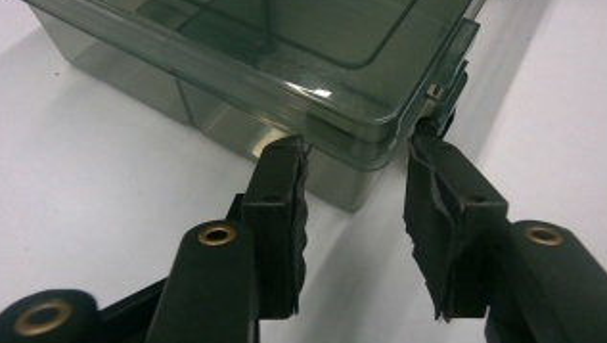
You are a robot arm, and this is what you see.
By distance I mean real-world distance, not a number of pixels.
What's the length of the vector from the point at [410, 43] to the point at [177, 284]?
Best guess: 3.1 inches.
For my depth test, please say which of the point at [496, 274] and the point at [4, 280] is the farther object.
The point at [4, 280] is farther.
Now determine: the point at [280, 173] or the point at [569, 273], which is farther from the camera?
That would be the point at [280, 173].
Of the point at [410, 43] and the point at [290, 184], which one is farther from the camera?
The point at [410, 43] is deeper.
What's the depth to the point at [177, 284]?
The camera is 2.5 inches from the point at [177, 284].
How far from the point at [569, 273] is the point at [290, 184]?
About 1.9 inches, straight-line.
